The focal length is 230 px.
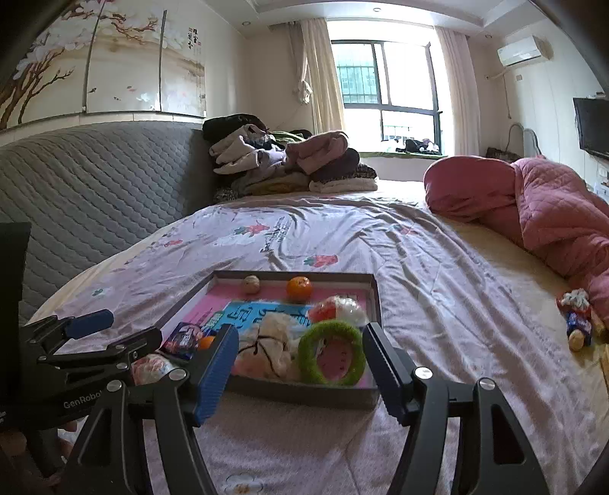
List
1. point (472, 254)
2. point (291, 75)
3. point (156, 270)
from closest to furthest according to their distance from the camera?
point (472, 254) → point (156, 270) → point (291, 75)

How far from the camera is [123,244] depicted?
0.72 meters

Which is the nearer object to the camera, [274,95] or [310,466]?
[310,466]

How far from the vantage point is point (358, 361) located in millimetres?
207

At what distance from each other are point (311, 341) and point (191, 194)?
1.22m

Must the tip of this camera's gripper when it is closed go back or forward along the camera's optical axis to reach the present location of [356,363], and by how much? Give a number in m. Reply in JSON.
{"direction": "forward", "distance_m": 0.078}

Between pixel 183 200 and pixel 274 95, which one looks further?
pixel 274 95

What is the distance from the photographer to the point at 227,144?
1275mm

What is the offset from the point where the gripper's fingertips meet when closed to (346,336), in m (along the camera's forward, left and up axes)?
(0.100, -0.044, -0.035)

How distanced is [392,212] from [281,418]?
70.0 cm

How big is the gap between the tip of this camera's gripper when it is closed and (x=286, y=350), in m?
0.11

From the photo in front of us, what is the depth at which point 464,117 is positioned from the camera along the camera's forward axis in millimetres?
1871

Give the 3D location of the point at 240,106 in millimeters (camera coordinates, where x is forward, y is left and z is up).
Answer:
(2159, 706, 1843)

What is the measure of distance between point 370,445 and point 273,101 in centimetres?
308.3

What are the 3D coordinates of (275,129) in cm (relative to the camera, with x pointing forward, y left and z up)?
(249.4, 33.2, 167.0)

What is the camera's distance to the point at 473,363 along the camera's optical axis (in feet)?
0.66

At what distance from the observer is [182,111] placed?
1261 mm

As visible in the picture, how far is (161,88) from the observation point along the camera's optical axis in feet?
3.23

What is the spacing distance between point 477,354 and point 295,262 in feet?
1.27

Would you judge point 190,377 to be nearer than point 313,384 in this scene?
Yes

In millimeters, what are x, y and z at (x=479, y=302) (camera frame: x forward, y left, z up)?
(293, -285, -57)

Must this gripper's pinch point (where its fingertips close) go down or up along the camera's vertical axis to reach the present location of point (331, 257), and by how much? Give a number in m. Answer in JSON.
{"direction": "up", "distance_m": 0.055}

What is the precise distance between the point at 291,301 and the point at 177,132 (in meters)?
1.29

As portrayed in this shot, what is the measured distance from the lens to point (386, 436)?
0.513 feet

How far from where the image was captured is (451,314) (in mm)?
289

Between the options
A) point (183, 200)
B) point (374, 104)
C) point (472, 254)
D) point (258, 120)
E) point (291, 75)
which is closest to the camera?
point (472, 254)

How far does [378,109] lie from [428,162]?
1.15 m
